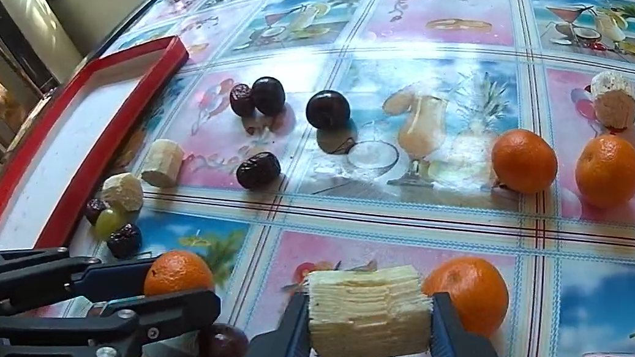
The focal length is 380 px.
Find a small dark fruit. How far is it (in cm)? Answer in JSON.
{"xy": [329, 111], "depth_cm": 22.3}
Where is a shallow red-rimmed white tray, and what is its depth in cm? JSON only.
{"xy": [47, 199], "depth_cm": 27.9}
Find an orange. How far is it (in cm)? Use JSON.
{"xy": [476, 288], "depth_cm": 13.3}
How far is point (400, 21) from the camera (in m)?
0.297
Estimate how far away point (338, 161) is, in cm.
22.1
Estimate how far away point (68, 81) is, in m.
0.445
